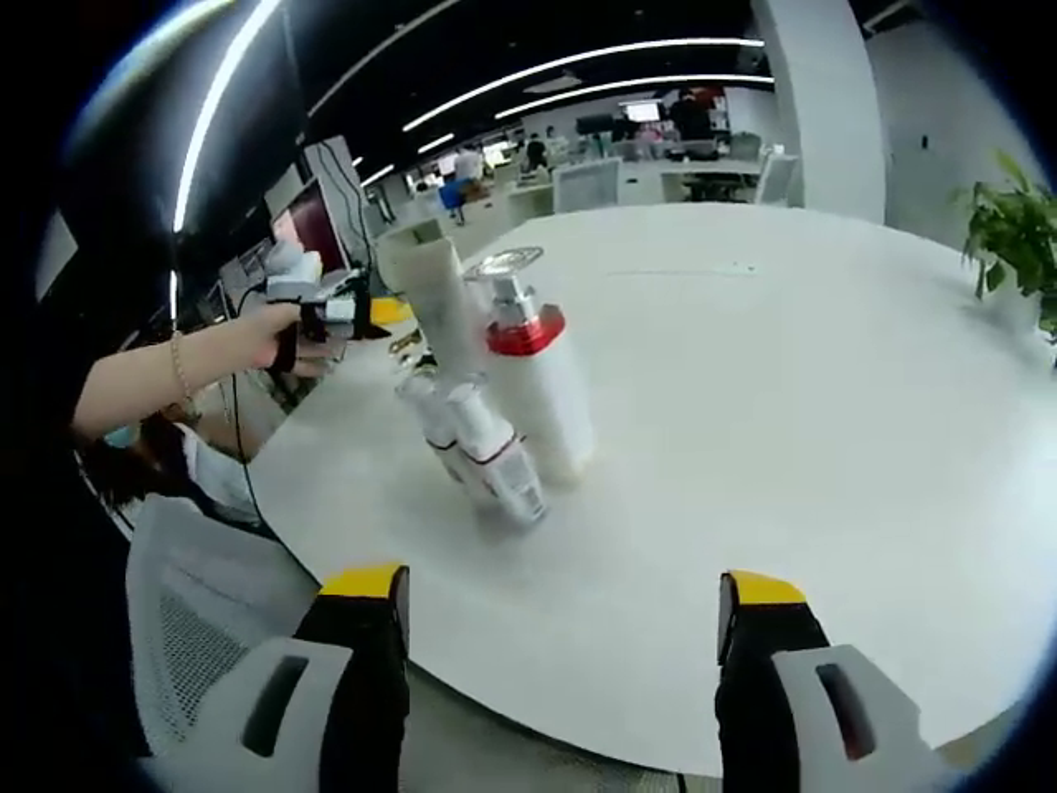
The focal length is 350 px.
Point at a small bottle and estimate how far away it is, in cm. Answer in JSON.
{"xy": [489, 441], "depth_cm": 18.3}
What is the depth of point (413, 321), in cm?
63.1
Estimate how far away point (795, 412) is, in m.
0.247
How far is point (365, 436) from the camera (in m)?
0.386
